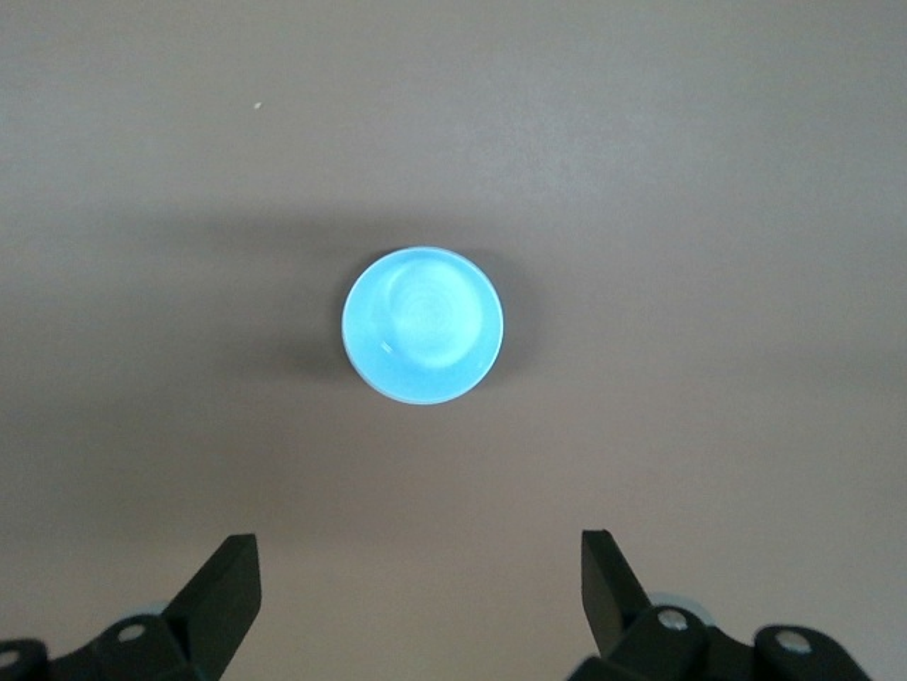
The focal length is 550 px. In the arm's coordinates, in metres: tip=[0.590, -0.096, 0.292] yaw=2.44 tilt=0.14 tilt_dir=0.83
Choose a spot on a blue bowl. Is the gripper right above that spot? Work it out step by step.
Blue bowl: pixel (423, 318)
Going straight down, the gripper lands at: (441, 320)
Error right in the picture ≈ -0.016 m
Error up in the picture ≈ 0.002 m
Picture right, in the arm's axes = (cos(yaw), sin(yaw)) = (cos(2.44), sin(2.44)) = (-0.764, 0.645)
Picture up, in the arm's axes = (-sin(yaw), cos(yaw)) = (-0.645, -0.764)
Move = error right × picture right + error up × picture up = -0.016 × (-0.764, 0.645) + 0.002 × (-0.645, -0.764) = (0.011, -0.012) m
Target = tip + move = (0.590, -0.096) + (0.011, -0.012) = (0.601, -0.108) m
Distance to move = √(0.011² + (-0.012)²) = 0.016 m
Lined up (within 0.02 m)? 0.016 < 0.02, so yes
